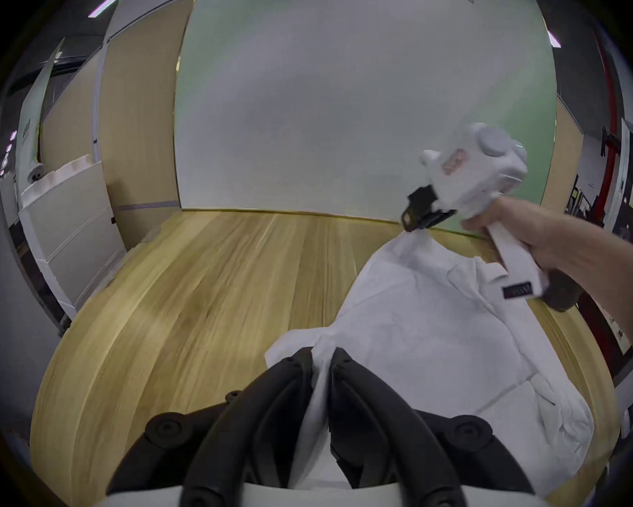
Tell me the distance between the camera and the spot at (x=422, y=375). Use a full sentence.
The camera sees the spot at (x=422, y=375) at a depth of 162mm.
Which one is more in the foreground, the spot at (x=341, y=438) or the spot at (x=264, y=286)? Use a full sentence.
Looking at the spot at (x=341, y=438) and the spot at (x=264, y=286), the camera sits closer to the spot at (x=341, y=438).
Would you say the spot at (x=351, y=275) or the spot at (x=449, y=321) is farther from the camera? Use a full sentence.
Looking at the spot at (x=351, y=275) and the spot at (x=449, y=321), the one further back is the spot at (x=351, y=275).
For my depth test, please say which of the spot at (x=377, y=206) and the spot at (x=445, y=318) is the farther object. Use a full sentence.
Comparing how far the spot at (x=377, y=206) and the spot at (x=445, y=318) are from the camera, the farther is the spot at (x=377, y=206).
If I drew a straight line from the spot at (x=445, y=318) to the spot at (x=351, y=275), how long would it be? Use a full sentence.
The spot at (x=445, y=318) and the spot at (x=351, y=275) are 151mm apart.
